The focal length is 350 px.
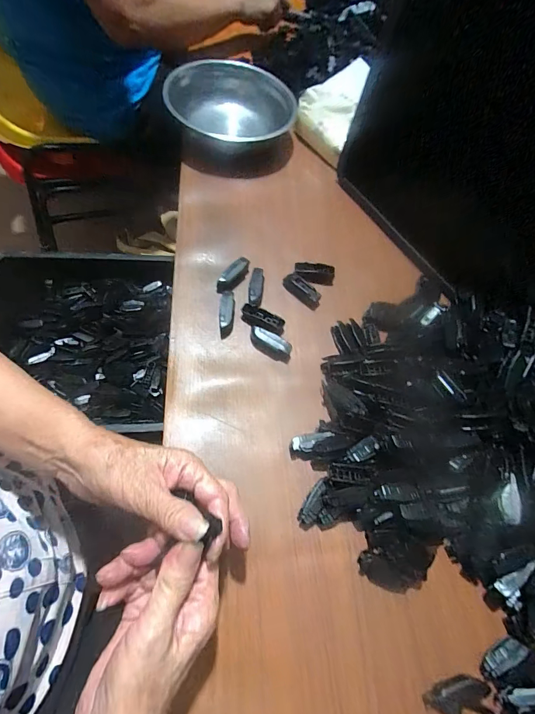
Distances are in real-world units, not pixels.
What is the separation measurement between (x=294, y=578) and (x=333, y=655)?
0.066m

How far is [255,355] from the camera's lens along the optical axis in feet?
1.404

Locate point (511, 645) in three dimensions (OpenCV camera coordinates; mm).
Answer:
(221, 261, 316)

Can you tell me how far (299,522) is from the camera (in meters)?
0.348

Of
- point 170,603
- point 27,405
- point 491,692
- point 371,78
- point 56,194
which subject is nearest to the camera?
point 170,603

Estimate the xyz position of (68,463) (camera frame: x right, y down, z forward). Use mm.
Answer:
(-146, 78, 256)

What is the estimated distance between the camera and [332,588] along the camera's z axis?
0.327m

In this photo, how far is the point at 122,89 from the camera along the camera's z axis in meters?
0.780

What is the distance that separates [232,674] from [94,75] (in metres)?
1.041

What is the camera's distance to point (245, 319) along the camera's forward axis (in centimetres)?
44.7

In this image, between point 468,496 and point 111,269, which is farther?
point 111,269

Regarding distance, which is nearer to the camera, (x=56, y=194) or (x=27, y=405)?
(x=27, y=405)

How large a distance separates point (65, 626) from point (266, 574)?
0.207 meters

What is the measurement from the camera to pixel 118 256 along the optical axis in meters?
0.843

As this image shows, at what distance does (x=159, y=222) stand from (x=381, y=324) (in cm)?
85.4

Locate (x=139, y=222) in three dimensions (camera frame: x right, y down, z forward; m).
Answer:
(-0.385, -0.406, 1.049)

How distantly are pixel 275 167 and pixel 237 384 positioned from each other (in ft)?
1.331

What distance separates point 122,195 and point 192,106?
445 mm

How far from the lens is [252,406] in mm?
396

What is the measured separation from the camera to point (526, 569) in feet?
1.070

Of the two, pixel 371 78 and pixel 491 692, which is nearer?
pixel 491 692

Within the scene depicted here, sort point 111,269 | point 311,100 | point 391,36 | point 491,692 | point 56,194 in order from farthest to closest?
point 56,194 > point 111,269 > point 311,100 > point 391,36 > point 491,692

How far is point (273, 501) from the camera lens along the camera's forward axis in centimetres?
35.3
